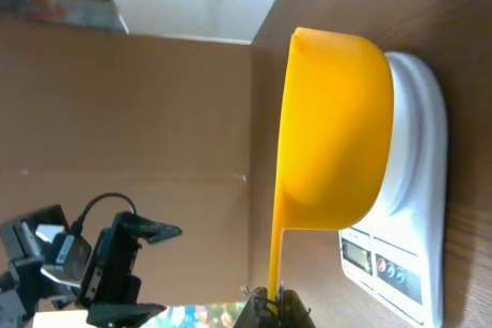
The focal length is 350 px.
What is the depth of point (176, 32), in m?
1.007
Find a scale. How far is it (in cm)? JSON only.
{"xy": [391, 245], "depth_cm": 29.2}
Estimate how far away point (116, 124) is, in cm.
102.0
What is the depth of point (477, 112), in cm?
23.2
